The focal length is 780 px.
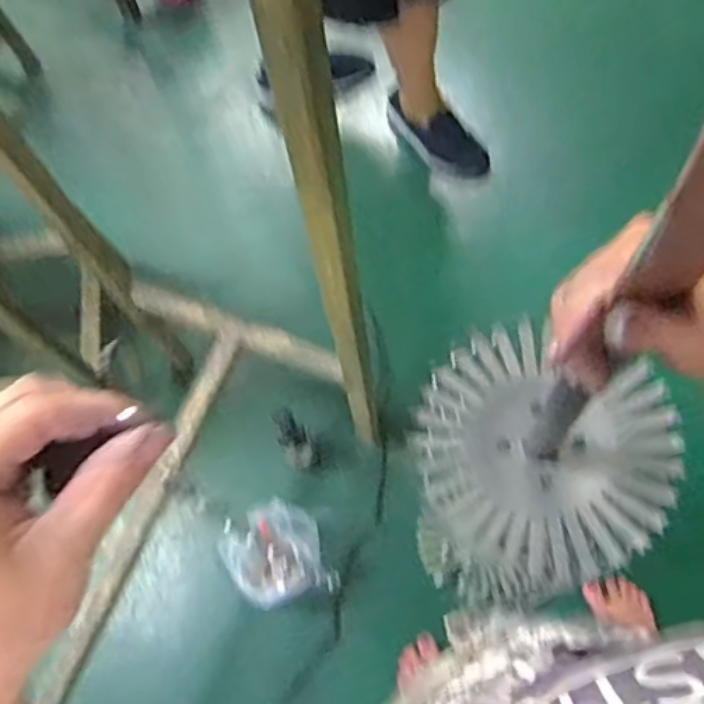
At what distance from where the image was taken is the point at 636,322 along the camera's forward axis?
31.1cm

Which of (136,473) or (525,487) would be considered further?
(525,487)

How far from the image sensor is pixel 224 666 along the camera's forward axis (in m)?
1.27

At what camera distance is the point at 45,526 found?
0.885 feet

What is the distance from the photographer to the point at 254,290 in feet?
6.08

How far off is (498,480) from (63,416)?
0.40 m

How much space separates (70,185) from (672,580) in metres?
1.42

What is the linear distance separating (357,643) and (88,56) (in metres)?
1.33

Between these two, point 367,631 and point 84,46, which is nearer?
point 367,631

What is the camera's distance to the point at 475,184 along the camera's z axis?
1549mm

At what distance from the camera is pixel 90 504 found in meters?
0.28

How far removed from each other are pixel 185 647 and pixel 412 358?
62.1 cm

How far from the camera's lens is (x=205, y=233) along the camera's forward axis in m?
1.81

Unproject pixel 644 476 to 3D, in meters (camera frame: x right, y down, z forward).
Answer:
(0.227, 0.097, 0.588)

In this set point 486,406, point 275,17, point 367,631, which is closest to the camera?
point 275,17

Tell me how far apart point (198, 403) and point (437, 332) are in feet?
1.76

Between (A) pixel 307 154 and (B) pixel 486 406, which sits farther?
(B) pixel 486 406

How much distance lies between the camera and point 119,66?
5.619 feet

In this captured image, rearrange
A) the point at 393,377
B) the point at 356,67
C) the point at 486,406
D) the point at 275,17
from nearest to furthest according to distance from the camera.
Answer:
the point at 275,17 < the point at 486,406 < the point at 393,377 < the point at 356,67

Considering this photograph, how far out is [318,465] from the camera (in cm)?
134.9

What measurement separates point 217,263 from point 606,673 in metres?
1.61

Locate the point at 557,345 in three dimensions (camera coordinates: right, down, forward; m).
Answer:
(0.086, -0.003, 0.320)

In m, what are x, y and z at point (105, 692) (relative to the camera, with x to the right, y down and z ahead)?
(-0.380, 0.529, 1.217)
